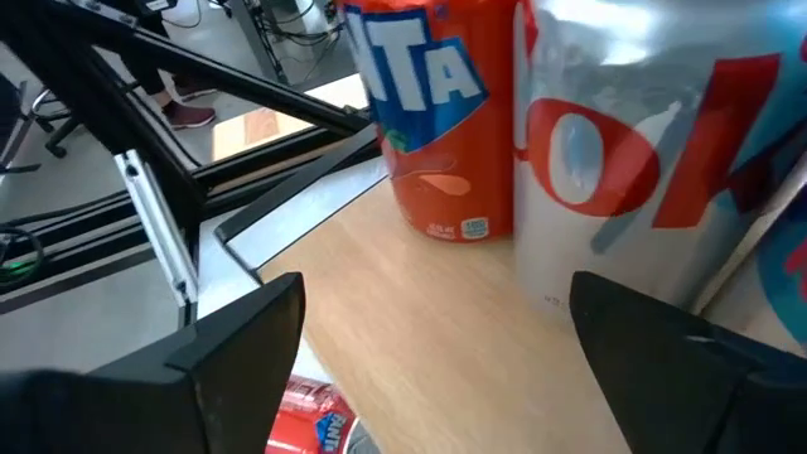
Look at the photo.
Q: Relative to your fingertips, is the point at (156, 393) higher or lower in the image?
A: Lower
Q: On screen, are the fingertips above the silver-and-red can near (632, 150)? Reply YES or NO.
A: NO
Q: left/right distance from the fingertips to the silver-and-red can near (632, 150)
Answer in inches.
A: Right: 1.4 inches
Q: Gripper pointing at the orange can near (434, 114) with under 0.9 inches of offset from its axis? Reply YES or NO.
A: NO
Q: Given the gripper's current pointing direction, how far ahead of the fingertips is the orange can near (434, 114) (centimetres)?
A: 3.5 centimetres
